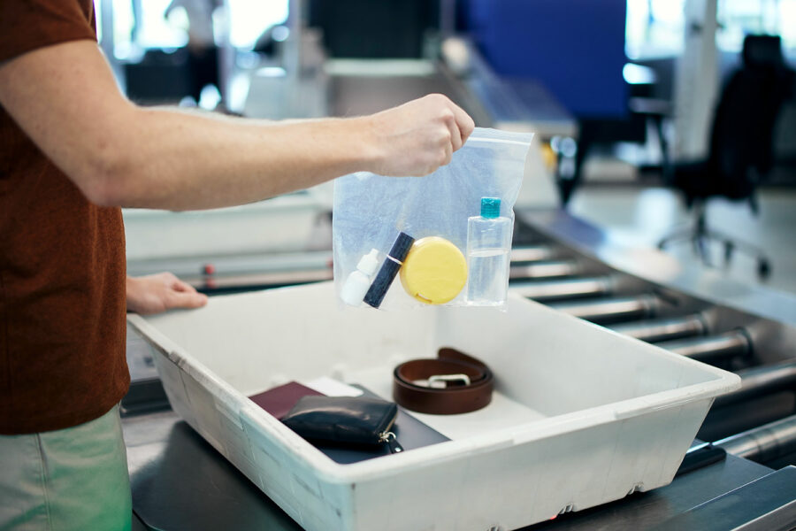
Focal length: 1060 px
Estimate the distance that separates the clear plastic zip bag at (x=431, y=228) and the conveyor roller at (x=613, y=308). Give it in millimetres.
Around 882 mm
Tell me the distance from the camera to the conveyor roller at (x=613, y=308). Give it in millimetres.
Around 1981 mm
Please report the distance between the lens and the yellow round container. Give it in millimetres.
Around 1107 mm
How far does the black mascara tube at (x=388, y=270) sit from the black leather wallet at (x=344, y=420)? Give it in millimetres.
Around 170 mm
